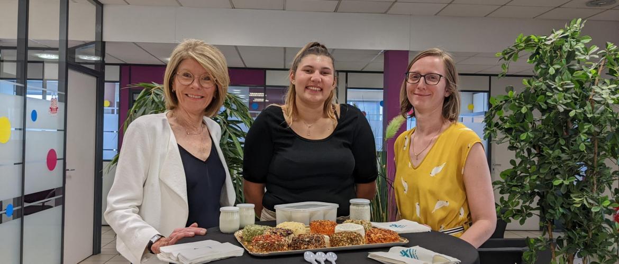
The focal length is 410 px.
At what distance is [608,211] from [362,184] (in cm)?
168

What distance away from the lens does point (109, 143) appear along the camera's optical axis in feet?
24.8

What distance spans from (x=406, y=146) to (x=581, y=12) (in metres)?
5.05

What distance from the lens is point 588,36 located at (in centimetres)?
266

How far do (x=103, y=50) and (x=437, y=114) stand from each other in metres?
5.12

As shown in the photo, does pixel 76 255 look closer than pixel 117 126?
Yes

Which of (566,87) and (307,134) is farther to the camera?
(566,87)

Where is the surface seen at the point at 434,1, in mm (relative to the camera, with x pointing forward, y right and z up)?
(5094, 1553, 1625)

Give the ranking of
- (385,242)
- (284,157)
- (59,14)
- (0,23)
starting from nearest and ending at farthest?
(385,242) < (284,157) < (0,23) < (59,14)

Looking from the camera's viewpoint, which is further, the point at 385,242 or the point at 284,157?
the point at 284,157

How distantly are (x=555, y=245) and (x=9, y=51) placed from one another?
15.3ft

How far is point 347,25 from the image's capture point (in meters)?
5.64

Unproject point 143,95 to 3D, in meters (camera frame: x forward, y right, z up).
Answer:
(3.65, -1.47, 0.32)

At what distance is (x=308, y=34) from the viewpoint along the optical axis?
5.62 meters

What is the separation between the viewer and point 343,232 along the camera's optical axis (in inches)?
50.1

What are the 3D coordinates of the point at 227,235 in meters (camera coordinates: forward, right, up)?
(1.41, -0.28, -0.35)

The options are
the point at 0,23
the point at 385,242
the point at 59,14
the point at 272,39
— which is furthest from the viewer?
the point at 272,39

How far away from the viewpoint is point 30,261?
409 centimetres

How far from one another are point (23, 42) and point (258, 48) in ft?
9.19

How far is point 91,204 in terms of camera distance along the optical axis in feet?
18.2

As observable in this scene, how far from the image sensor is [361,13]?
5.63m

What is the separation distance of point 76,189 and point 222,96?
430cm

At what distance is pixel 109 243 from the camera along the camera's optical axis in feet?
20.6
